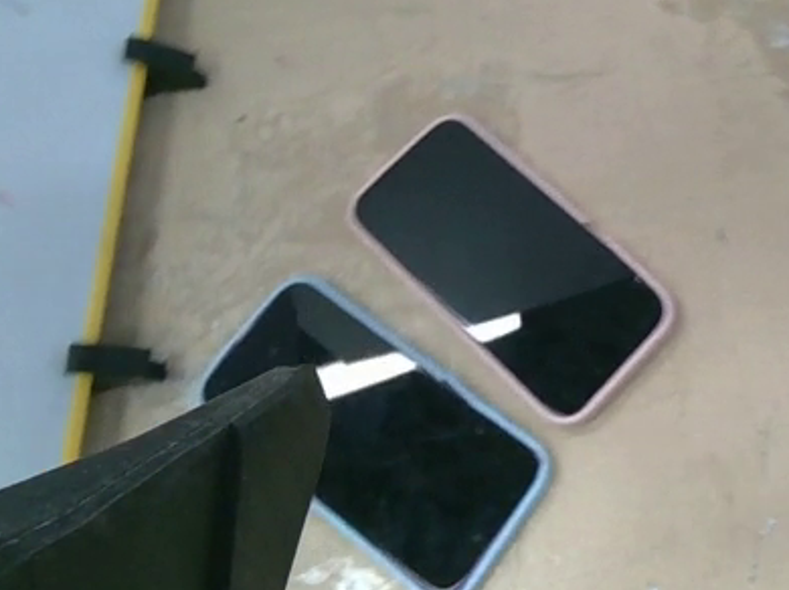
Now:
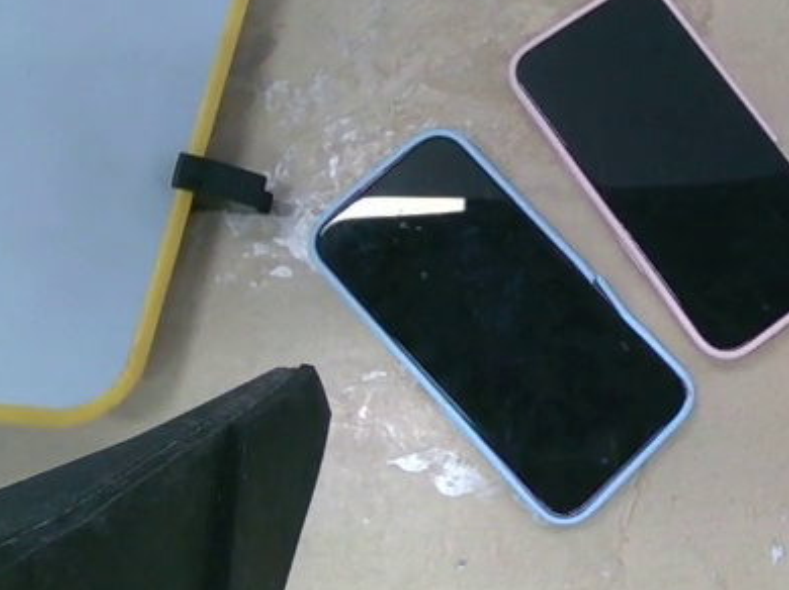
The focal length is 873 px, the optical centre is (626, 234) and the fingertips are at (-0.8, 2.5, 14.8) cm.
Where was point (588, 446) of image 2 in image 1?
[461, 527]
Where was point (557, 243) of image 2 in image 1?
[409, 353]
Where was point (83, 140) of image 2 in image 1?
out of view
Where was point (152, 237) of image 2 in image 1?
[58, 419]
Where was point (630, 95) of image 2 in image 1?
[452, 213]
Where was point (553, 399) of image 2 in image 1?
[422, 491]
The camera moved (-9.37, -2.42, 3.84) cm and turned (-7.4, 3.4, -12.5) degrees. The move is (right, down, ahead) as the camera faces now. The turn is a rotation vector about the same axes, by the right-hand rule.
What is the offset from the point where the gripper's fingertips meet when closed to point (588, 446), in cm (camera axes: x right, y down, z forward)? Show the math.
Match in image 1: (461, 527)
Lens distortion: small
With the camera's turn undone = (461, 527) rotated by (7.4, -3.4, 12.5) degrees = (366, 363)
Disparity in x = 366 - 588 = -222 px
Pixels from centre = 366 - 626 = -260 px
Depth = (focal length * move right - pixels from centre * move ahead) / disparity = (873 * (-9.37) - (-260) * 3.84) / (-222) = (-8180.01 - (-998.4)) / (-222) = -7181.61 / (-222) = 32.3 cm
Right of the camera = (x - centre x) * depth / focal length = (588 - 626) * 32.3 / 873 = -1.4 cm
Down from the camera = (y - centre y) * depth / focal length = (446 - 234) * 32.3 / 873 = 7.8 cm
From the fingertips = (right, down, depth) - fingertips = (-1.4, 7.8, 32.3) - (-0.8, 2.5, 14.8) = (-0.6, 5.3, 17.5) cm
Is that point where the fingertips would close? no
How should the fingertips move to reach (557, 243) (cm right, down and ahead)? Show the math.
Match in image 1: (409, 353)
Lens distortion: small
With the camera's turn undone = (409, 353) rotated by (7.4, -3.4, 12.5) degrees = (346, 186)
Disparity in x = 346 - 557 = -211 px
Pixels from centre = 346 - 626 = -280 px
Depth = (focal length * move right - pixels from centre * move ahead) / disparity = (873 * (-9.37) - (-280) * 3.84) / (-211) = (-8180.01 - (-1075.2)) / (-211) = -7104.81 / (-211) = 33.7 cm
Right of the camera = (x - centre x) * depth / focal length = (557 - 626) * 33.7 / 873 = -2.7 cm
Down from the camera = (y - centre y) * depth / focal length = (243 - 234) * 33.7 / 873 = 0.3 cm
From the fingertips = (right, down, depth) - fingertips = (-2.7, 0.3, 33.7) - (-0.8, 2.5, 14.8) = (-1.9, -2.2, 18.9) cm
Is that point where the fingertips would close? no
